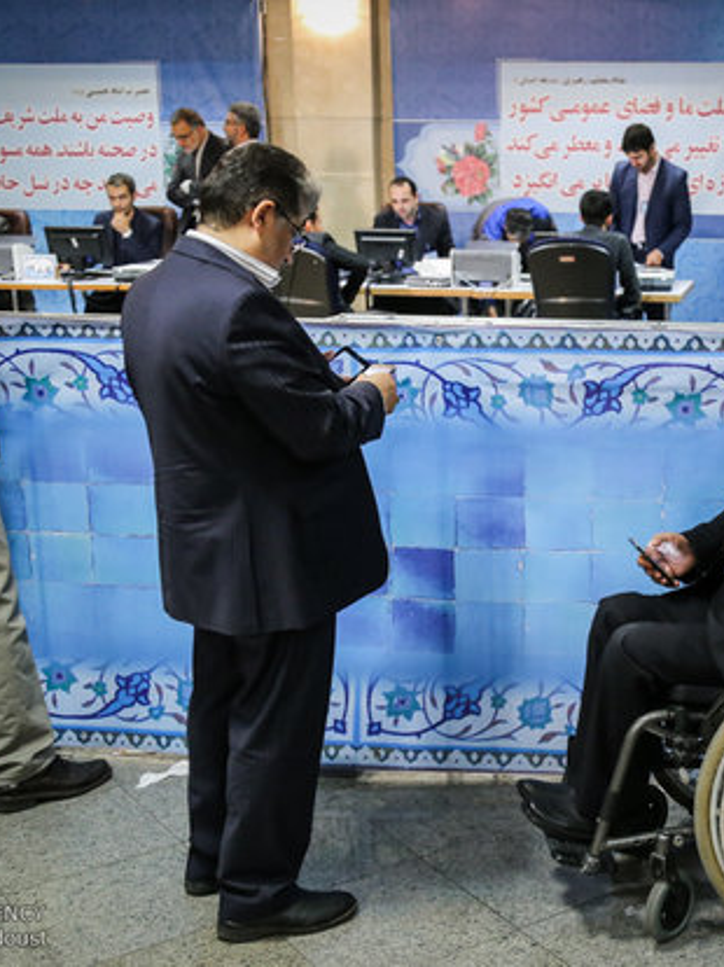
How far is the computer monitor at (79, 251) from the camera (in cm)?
704.7
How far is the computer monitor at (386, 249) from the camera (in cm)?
691.0
